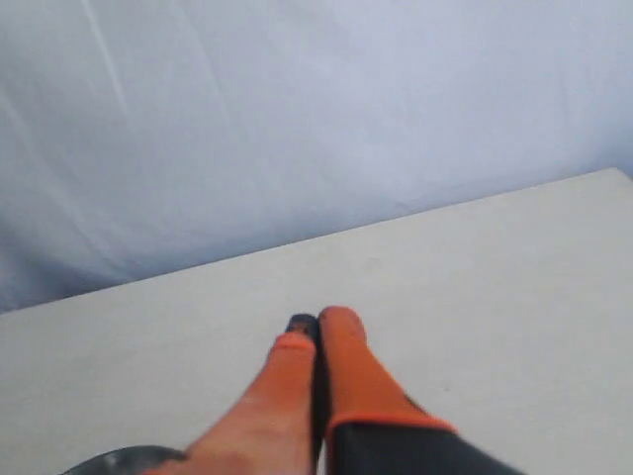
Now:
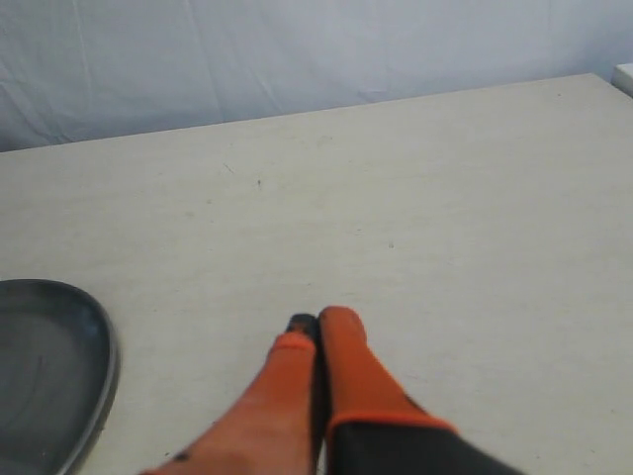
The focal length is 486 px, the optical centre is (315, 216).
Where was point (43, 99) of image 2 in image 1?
[129, 243]
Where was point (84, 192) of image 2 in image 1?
[178, 335]
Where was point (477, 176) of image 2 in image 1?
[522, 303]
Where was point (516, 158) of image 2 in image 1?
[556, 280]
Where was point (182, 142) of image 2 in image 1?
[252, 272]
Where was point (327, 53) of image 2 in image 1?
[370, 178]
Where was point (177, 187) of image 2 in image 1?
[257, 326]
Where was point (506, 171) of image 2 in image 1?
[549, 296]
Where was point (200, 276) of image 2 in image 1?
hidden
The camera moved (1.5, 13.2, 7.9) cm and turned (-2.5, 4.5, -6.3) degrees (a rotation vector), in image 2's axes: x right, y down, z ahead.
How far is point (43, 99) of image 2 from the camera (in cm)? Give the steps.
In image 1: (129, 243)
Lens distortion: small
Without the rotation = (129, 243) rotated by (2.5, -4.5, 6.3) degrees = (83, 199)
Disparity in y = 199 - 99 = 100 px
Pixels from centre = 199 - 216 = -17 px
Depth = (focal length * move down - pixels from centre * move ahead) / disparity = (486 * 13.2 - (-17) * 7.9) / 100 = (6415.2 - (-134.3)) / 100 = 6549.5 / 100 = 65.5 cm
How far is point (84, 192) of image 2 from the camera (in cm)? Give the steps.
In image 1: (178, 335)
Lens distortion: small
Without the rotation = (178, 335) rotated by (2.5, -4.5, 6.3) degrees = (126, 298)
Disparity in y = 298 - 192 = 106 px
Pixels from centre = 298 - 216 = 82 px
Depth = (focal length * move down - pixels from centre * move ahead) / disparity = (486 * 13.2 - 82 * 7.9) / 106 = (6415.2 - 647.8) / 106 = 5767.4 / 106 = 54.4 cm
